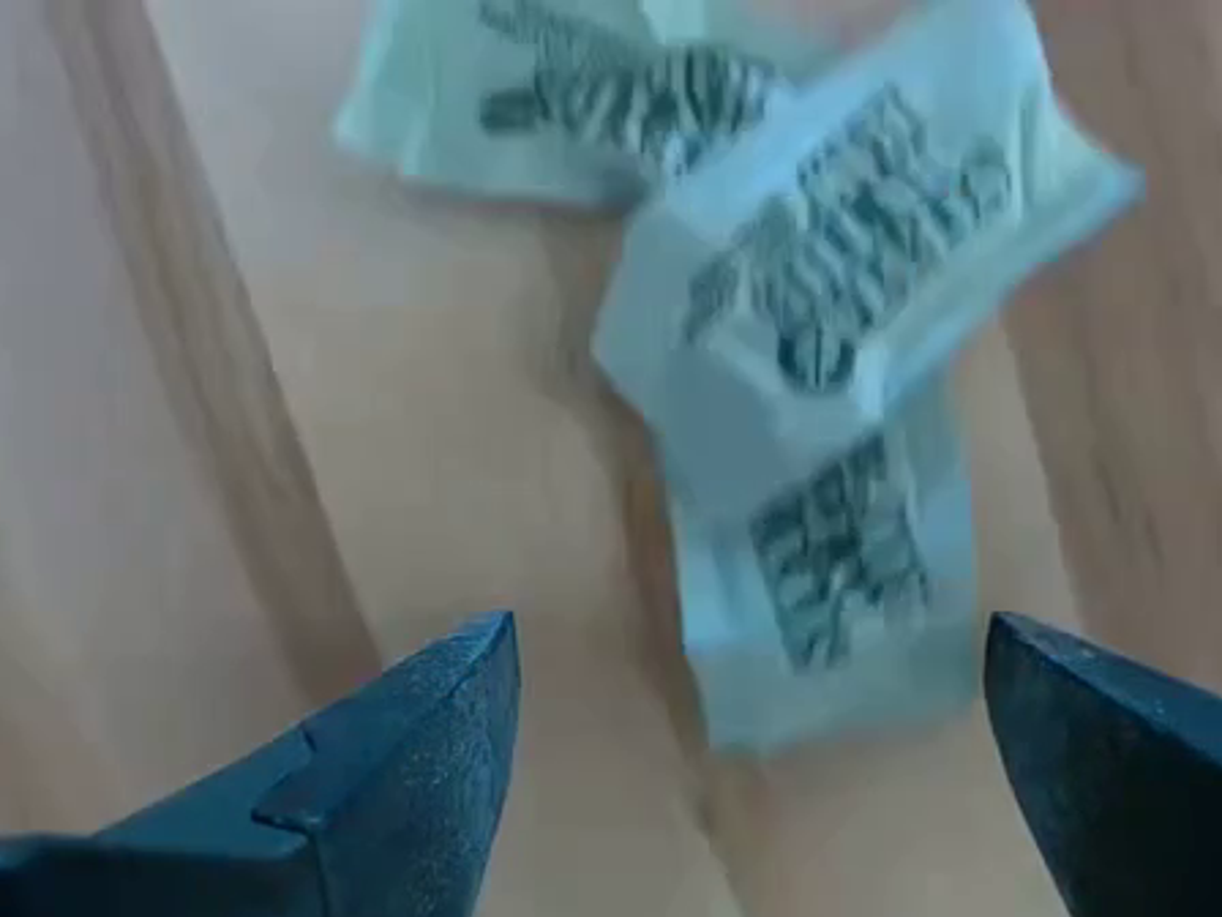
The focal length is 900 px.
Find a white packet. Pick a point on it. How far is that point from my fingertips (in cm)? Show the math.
Where the fingertips would meet: at (763, 649), depth ≈ 10.9 cm
White packet: at (825, 255), depth ≈ 9.7 cm
Ahead = object depth − fingertip depth = 9.7 − 10.9 = -1.2 cm
Right of the fingertips ≈ 0.6 cm
Down from the fingertips ≈ -4.5 cm
Straight-line distance = √(ahead² + right² + down²) = √((-1.2)² + 0.6² + (-4.5)²) = 4.7 cm
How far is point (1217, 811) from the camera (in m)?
0.068
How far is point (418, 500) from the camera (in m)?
0.114
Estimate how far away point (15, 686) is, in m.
0.123
